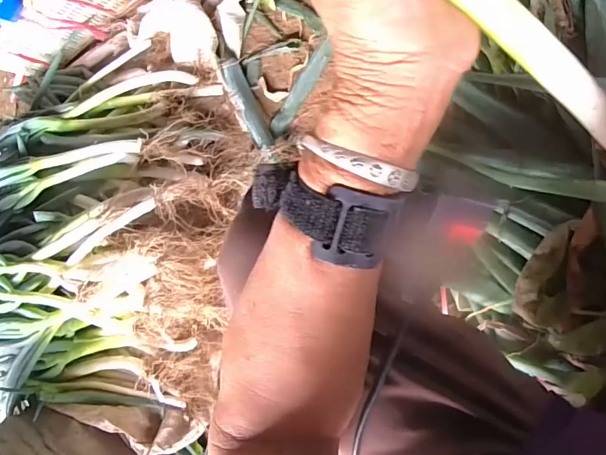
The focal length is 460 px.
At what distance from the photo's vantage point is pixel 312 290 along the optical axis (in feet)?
0.71

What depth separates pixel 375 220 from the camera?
0.20m

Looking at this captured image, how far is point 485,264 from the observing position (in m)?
0.54

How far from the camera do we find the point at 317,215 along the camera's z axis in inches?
7.97

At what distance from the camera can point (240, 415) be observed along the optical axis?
0.809ft

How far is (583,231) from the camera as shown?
44.8 centimetres
